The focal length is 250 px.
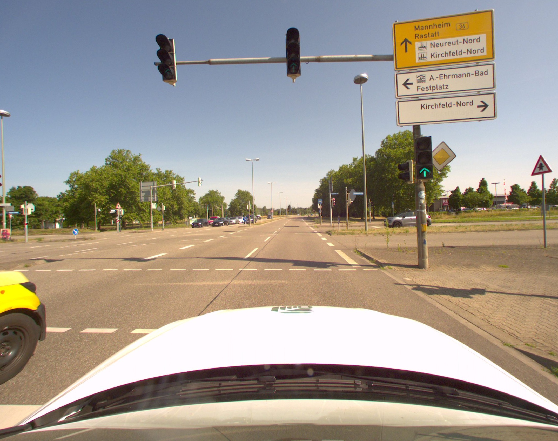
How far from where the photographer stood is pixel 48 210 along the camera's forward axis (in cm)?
5836

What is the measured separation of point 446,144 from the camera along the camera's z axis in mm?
6882

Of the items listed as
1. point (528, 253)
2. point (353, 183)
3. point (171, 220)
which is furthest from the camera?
point (171, 220)

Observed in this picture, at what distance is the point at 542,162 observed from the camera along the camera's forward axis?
8829 mm

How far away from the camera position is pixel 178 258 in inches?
381

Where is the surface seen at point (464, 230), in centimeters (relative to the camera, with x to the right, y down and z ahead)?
(1256, 68, 1662)

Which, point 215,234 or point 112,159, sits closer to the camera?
point 215,234

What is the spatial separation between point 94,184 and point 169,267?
48045mm

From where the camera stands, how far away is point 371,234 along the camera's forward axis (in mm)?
16871

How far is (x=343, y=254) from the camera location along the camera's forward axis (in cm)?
961

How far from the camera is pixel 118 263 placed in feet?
28.5

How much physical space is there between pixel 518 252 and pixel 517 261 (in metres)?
2.00

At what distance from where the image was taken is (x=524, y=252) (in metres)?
8.42

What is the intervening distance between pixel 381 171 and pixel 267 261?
40.3 m

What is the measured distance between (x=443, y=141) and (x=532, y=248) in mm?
6426

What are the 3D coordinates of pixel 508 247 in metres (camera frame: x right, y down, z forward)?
(9.01, 1.04, 9.56)

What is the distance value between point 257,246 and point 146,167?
154 feet

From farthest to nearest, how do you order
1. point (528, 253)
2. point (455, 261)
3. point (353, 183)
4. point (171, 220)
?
point (171, 220) → point (353, 183) → point (528, 253) → point (455, 261)

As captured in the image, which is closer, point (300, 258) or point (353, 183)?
point (300, 258)

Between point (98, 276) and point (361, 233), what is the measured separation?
14561 mm

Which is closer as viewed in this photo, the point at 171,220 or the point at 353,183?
the point at 353,183

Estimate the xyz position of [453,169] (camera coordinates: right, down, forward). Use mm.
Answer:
(29074, -8352, 40515)

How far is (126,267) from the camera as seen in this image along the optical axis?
26.7 feet
